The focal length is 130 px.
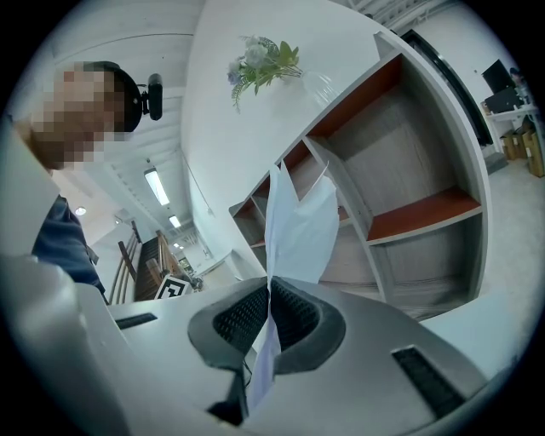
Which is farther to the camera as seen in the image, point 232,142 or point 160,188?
point 160,188

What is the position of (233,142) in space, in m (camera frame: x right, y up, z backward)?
(-0.216, 0.407, -0.642)

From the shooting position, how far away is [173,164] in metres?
1.918

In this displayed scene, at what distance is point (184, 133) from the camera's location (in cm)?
127.9

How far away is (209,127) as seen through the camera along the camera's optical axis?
30.27 inches

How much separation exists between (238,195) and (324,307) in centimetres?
87.0

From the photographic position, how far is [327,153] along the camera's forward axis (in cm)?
27.4

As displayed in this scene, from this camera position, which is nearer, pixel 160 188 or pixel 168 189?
pixel 160 188

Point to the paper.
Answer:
(295, 230)

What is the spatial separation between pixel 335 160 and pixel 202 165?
131.3cm

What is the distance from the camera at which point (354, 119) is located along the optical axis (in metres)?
0.247

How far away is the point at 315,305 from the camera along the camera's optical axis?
0.064m

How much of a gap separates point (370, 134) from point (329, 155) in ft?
0.397

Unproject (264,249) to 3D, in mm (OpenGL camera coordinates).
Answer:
(-51, -205, -779)

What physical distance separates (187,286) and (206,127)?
104.9 centimetres

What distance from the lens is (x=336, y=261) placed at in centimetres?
49.1

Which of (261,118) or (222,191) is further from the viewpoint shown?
(222,191)

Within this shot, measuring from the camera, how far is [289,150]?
29.0 cm
